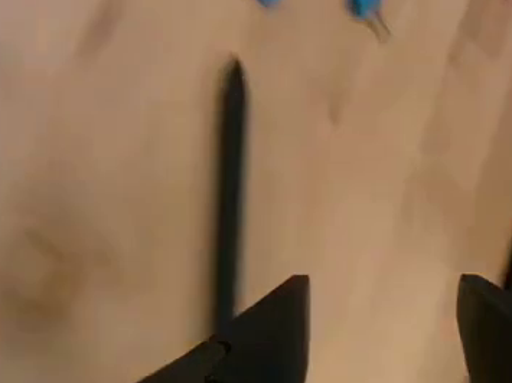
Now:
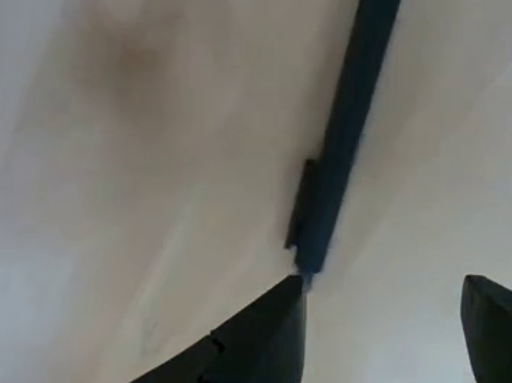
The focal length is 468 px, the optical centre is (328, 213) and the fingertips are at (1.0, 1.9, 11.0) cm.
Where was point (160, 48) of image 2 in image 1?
[64, 298]
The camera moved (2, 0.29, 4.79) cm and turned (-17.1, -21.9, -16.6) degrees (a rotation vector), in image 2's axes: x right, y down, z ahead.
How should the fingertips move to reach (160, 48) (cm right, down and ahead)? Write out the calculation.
Same point in image 1: (64, 298)
Lens distortion: small
Without the rotation = (64, 298) rotated by (17.1, 21.9, 16.6) degrees = (271, 110)
Parallax in x = 271 - 160 = 111 px
Pixels from centre = 271 - 328 = -57 px
Depth = (focal length * move right - pixels from centre * move ahead) / parallax = (468 * 2 - (-57) * 4.79) / 111 = (936 - (-273.03)) / 111 = 1209.03 / 111 = 10.9 cm
Right of the camera = (x - centre x) * depth / focal length = (160 - 328) * 10.9 / 468 = -3.9 cm
Down from the camera = (y - centre y) * depth / focal length = (48 - 213) * 10.9 / 468 = -3.8 cm
From the fingertips = (right, down, depth) - fingertips = (-3.9, -3.8, 10.9) - (1.0, 1.9, 11.0) = (-4.9, -5.7, -0.1) cm
Would closing now pinch that exact spot? no
